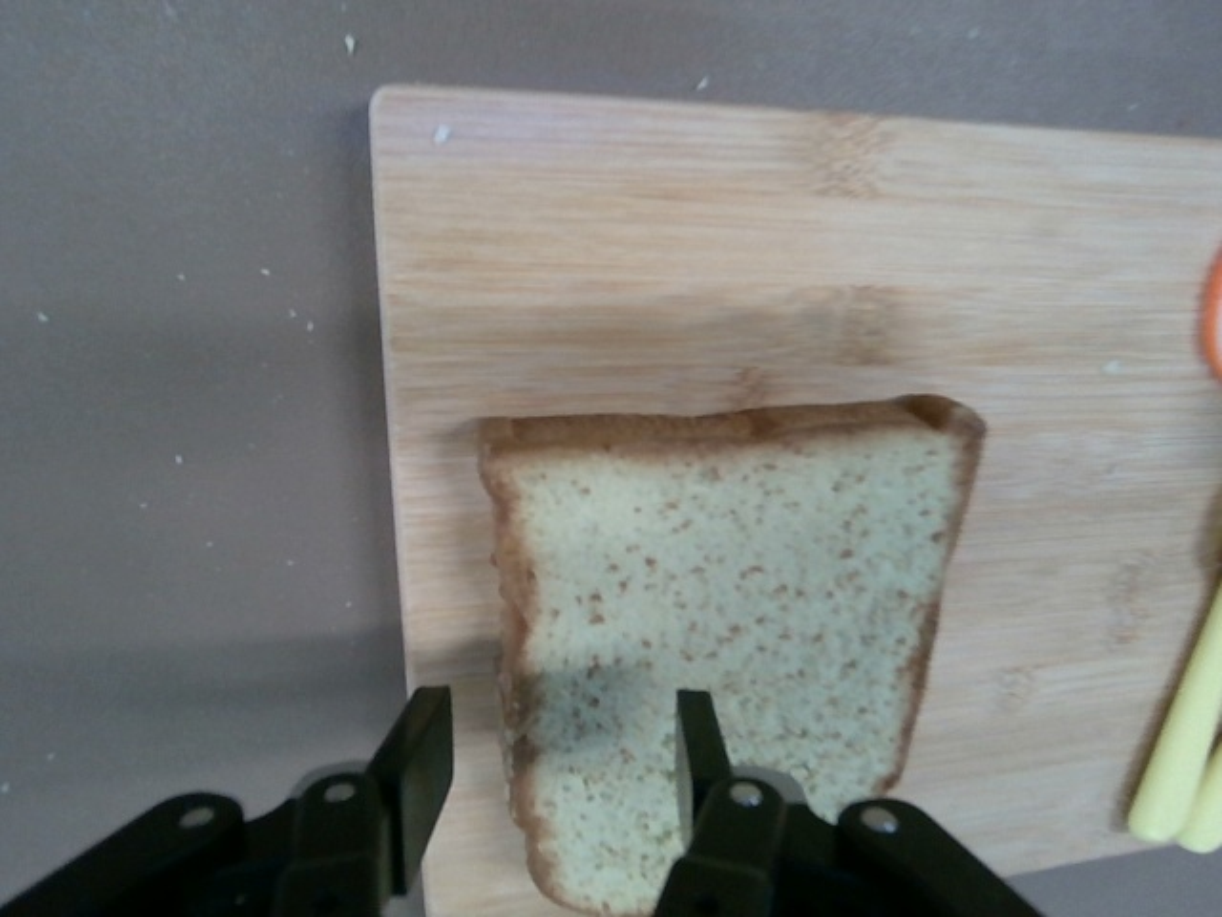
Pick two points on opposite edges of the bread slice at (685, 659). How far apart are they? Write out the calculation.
Physical span ≈ 10.5 cm
Opposite edges: (500, 670), (931, 646)
Span in pixels = √((931 − 500)² + (670 − 646)²) = 432 px
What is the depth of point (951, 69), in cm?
17.1
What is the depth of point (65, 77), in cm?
13.7
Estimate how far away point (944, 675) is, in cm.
21.8
